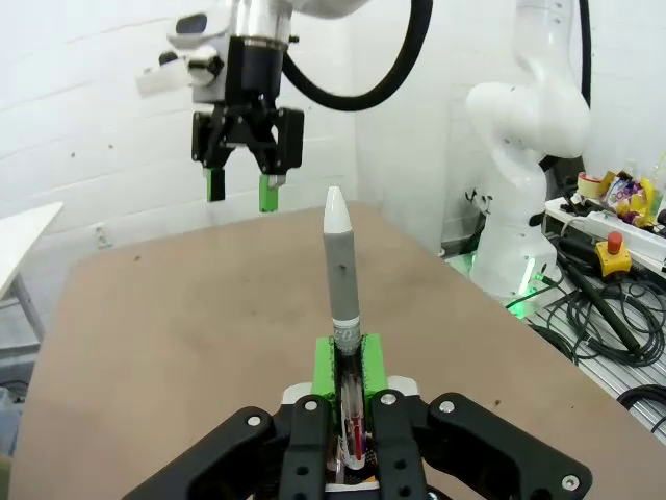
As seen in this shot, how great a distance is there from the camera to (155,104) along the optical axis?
131.7 centimetres

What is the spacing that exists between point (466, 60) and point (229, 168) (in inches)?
50.40

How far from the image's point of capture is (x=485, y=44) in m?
1.645

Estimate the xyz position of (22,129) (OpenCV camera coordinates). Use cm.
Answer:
(-128.5, -51.9, 111.2)

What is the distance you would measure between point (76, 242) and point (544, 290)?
174.7 centimetres

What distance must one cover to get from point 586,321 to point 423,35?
571mm

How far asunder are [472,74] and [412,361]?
1.803 meters

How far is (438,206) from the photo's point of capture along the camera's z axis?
190.9 centimetres

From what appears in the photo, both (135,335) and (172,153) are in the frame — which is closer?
(135,335)

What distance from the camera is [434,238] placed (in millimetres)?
2002

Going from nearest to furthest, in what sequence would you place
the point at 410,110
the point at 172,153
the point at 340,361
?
1. the point at 340,361
2. the point at 172,153
3. the point at 410,110

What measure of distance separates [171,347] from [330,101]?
1.093 feet

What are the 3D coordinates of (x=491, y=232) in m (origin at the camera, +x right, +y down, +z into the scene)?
(0.300, -0.042, 0.667)

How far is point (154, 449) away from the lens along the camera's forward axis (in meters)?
0.278

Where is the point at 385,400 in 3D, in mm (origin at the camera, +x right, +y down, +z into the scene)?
(16, 43, 106)

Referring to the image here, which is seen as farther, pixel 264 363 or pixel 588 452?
pixel 264 363

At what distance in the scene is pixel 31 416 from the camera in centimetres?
28.5

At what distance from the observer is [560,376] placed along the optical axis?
332 millimetres

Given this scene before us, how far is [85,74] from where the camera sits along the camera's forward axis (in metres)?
1.140

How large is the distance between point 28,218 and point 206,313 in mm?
889

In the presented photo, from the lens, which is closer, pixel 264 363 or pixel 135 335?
pixel 264 363

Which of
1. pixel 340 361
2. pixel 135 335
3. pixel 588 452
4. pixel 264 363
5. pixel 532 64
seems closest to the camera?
pixel 340 361

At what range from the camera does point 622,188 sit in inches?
30.34
